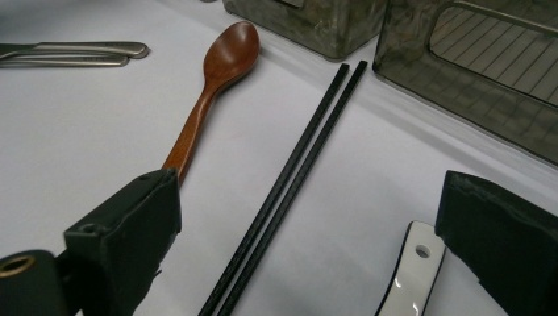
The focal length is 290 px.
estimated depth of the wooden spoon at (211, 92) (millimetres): 196
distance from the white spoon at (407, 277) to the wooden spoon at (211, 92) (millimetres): 157
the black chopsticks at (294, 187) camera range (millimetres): 155
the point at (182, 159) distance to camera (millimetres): 169
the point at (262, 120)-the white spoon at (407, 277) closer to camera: white spoon at (407, 277)
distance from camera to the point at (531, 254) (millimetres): 63
